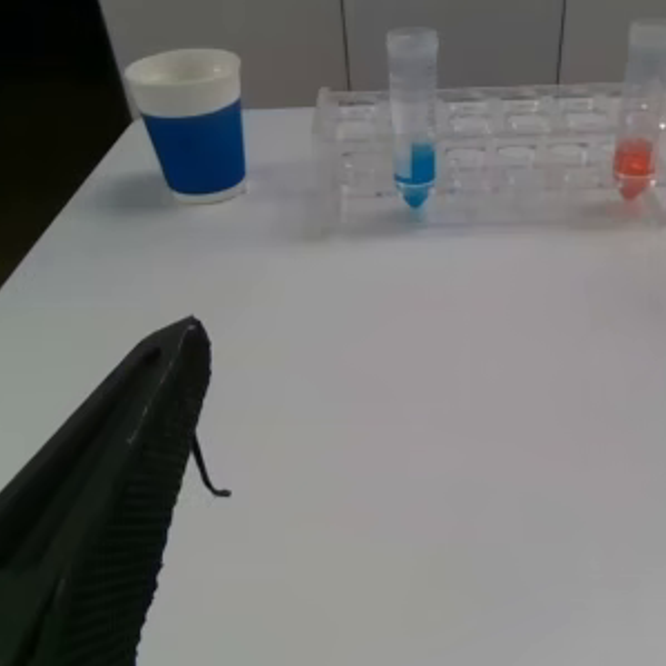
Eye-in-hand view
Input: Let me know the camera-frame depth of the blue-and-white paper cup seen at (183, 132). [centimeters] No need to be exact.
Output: 49
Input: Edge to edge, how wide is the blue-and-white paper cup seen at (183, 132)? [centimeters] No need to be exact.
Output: 6
